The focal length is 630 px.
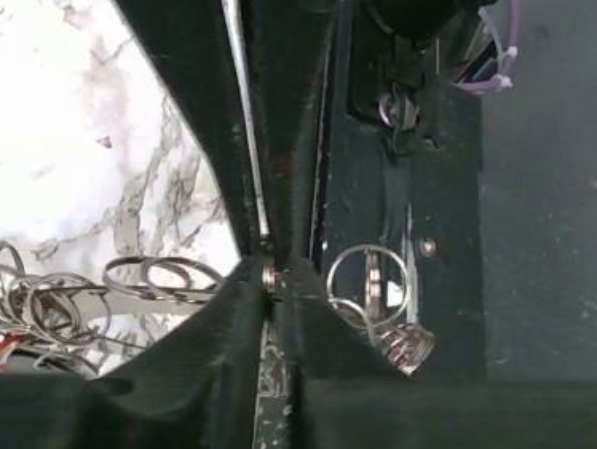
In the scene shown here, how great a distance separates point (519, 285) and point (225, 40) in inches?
15.00

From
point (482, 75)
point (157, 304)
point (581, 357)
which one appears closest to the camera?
point (157, 304)

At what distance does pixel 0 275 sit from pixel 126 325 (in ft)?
0.209

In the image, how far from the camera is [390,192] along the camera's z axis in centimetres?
41.8

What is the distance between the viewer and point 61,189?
32.5cm

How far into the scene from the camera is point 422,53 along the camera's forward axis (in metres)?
0.461

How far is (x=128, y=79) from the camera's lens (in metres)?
0.361

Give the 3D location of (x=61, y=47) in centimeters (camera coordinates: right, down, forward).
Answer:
(-13.4, -10.0, 34.9)

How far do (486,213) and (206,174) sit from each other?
20.7 centimetres

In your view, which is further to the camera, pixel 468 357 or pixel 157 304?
pixel 468 357

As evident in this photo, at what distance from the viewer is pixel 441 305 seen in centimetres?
40.5

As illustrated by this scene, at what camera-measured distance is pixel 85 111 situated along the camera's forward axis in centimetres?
34.3

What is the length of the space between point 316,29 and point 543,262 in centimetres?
39.7

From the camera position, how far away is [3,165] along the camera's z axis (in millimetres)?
316

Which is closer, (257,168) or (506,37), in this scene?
(257,168)

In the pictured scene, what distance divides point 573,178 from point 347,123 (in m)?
0.209

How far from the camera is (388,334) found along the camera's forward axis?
381mm

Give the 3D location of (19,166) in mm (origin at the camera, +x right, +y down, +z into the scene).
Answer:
(-143, -30, 319)

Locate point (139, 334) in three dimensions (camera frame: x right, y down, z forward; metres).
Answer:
(-0.080, 0.055, 0.318)

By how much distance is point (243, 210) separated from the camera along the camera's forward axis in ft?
0.454

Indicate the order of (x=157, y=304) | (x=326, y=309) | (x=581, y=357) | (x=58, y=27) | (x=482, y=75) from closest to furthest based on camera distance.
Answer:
1. (x=326, y=309)
2. (x=157, y=304)
3. (x=58, y=27)
4. (x=581, y=357)
5. (x=482, y=75)

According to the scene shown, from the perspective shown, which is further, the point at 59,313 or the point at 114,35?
the point at 114,35

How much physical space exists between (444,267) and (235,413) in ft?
1.082
